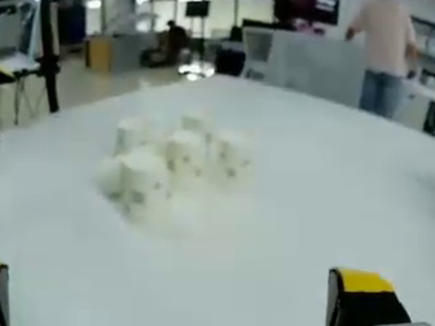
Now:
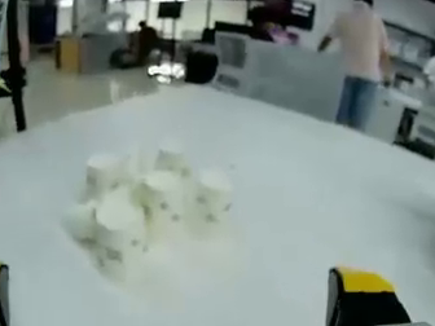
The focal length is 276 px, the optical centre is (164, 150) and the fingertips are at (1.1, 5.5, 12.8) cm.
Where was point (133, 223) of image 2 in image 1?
[157, 168]
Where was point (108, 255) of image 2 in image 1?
[133, 199]
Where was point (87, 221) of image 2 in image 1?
[115, 176]
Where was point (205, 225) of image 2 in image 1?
[226, 180]
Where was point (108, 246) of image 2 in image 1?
[133, 189]
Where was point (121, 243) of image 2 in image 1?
[145, 186]
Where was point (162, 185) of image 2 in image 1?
[185, 140]
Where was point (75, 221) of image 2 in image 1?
[104, 178]
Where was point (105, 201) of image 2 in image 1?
[132, 155]
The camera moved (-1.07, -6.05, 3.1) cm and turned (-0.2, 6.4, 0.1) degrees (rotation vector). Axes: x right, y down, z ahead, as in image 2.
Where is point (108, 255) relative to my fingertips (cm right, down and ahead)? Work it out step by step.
Match in image 1: (133, 199)
Lens distortion: too large to triangulate
Depth ≈ 29.2 cm
Right of the camera ≈ -6.4 cm
Down from the camera ≈ 12.0 cm
From the fingertips = (right, down, depth) - fingertips = (-6.4, 12.0, 29.2) - (1.1, 5.5, 12.8) = (-7.5, 6.5, 16.4) cm
Between the fingers? no
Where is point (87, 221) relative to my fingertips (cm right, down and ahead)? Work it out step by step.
Match in image 1: (115, 176)
Lens distortion: too large to triangulate
Depth ≈ 33.8 cm
Right of the camera ≈ -10.0 cm
Down from the camera ≈ 9.3 cm
From the fingertips = (right, down, depth) - fingertips = (-10.0, 9.3, 33.8) - (1.1, 5.5, 12.8) = (-11.1, 3.8, 21.0) cm
Between the fingers? no
